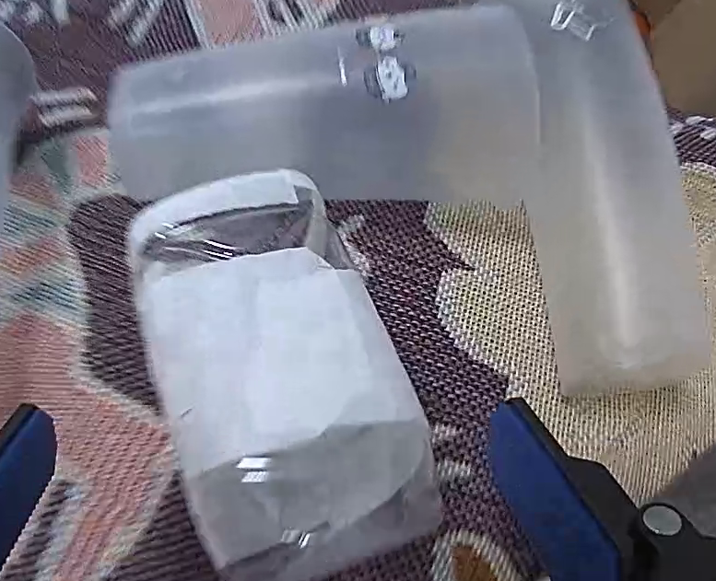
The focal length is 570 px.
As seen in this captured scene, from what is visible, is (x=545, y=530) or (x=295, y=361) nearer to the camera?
(x=545, y=530)

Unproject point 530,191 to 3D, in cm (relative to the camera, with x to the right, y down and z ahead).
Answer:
(6.6, -3.6, 20.6)

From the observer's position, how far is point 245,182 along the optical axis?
154 millimetres

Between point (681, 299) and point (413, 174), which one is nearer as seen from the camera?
point (681, 299)

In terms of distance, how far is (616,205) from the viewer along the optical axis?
0.593 ft

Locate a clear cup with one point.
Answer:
(284,397)

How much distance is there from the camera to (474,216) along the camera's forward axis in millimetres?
244

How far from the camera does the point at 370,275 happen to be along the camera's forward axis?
0.726ft

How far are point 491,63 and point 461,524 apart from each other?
0.155 meters

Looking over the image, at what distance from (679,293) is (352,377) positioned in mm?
120

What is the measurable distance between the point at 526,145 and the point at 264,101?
0.314 ft

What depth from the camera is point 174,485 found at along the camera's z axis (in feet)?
0.548

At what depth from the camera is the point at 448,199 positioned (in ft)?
0.756

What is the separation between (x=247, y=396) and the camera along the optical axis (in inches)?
4.84

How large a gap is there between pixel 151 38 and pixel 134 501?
23.5cm

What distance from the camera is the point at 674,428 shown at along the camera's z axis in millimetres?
201

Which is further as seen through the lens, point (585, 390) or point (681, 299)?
point (585, 390)

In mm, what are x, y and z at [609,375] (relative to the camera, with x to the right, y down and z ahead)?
(85, 29, 175)
